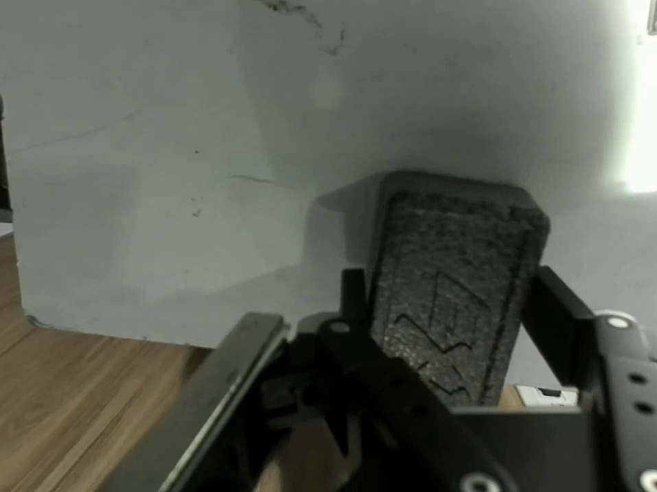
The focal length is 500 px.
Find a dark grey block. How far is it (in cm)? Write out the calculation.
Position in the image: (463, 231)
Endpoints: (371, 280), (523, 302)
Span in the image = √((523 - 371)² + (302 - 280)²) = 154 px
Physical span ≈ 4.6 cm
Distance from the camera = focal length × physical span / span in the image = 500 × 4.6 / 154 = 14.9 cm
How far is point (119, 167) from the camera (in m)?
0.181
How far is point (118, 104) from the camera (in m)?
0.175
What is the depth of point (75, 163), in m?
0.183
